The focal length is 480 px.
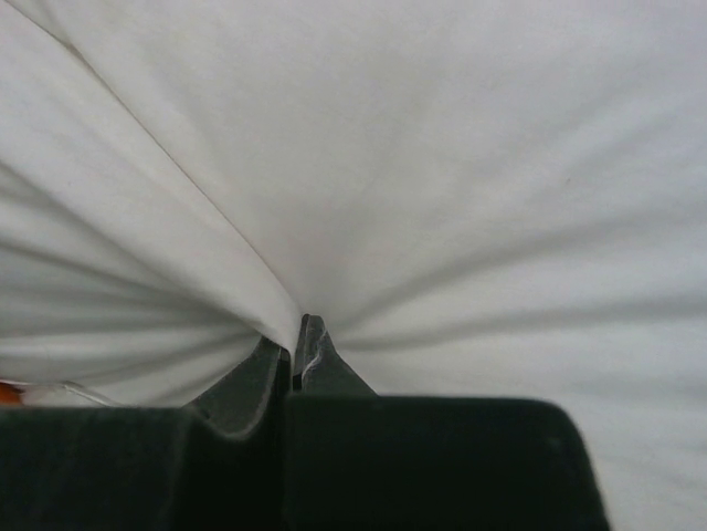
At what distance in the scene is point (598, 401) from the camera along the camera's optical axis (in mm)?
174

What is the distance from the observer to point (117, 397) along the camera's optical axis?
151 millimetres

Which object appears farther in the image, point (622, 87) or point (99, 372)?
point (622, 87)

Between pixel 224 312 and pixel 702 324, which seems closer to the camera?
pixel 224 312

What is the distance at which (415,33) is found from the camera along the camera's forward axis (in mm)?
156

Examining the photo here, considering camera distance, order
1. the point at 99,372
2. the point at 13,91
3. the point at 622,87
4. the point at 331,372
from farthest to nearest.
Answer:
the point at 622,87, the point at 99,372, the point at 13,91, the point at 331,372

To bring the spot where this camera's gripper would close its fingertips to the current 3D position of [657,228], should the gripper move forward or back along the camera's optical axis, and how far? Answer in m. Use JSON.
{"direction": "forward", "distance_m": 0.030}

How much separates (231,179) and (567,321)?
0.12m

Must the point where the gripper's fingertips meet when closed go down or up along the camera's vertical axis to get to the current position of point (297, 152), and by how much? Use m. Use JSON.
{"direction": "up", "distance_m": 0.055}

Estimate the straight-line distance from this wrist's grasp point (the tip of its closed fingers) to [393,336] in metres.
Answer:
0.03

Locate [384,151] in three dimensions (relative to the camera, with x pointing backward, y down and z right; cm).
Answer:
(-15.6, -3.7, 1.0)

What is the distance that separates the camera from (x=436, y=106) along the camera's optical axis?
0.16 meters

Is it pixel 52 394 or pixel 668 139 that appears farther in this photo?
pixel 668 139

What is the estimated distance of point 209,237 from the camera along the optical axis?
136mm

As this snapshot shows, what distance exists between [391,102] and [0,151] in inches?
4.53

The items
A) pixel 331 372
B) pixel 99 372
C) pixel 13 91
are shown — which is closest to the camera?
pixel 331 372

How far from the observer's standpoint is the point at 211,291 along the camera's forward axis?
0.432 feet

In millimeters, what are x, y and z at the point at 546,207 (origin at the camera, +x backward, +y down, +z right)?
(-168, -20, 66)

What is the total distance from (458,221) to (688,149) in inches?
3.66

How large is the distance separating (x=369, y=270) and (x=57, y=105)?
0.339ft

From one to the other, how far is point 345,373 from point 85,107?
0.11 m

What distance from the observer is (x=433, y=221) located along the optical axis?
15.9 centimetres

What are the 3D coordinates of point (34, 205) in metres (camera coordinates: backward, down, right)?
(-0.129, -0.017, -0.090)

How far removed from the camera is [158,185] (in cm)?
13.5

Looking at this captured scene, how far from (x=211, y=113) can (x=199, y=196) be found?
0.084ft

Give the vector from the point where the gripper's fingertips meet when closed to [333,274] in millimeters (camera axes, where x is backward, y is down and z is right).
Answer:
(-3, -16, 11)

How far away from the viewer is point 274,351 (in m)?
0.11
